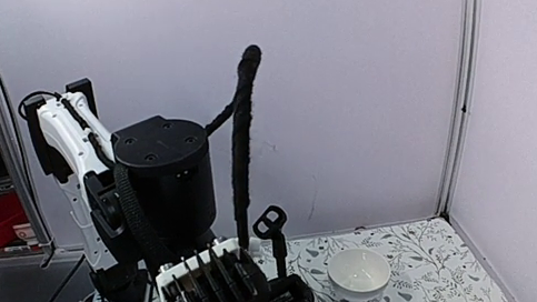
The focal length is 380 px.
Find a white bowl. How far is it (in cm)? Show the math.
Position in the image: (359, 273)
Opposite edges: (329, 275), (389, 275)
Size in pixels = 389 − 329 = 60 px
Actual size ≈ 11.3 cm
Distance from the camera = focal length × actual size / size in pixels = 380 × 11.3 / 60 = 71.6 cm
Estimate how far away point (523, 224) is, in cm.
62.2
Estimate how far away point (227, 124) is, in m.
0.765
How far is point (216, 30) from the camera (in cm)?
66.4
